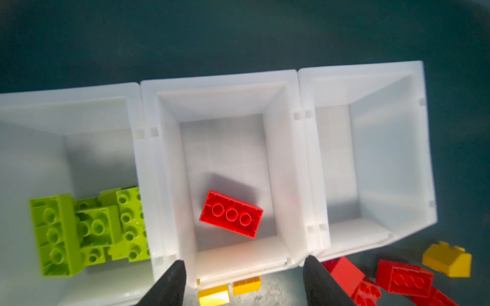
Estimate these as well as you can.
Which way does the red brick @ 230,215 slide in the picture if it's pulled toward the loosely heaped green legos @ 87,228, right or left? left
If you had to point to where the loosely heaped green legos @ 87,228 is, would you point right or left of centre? left
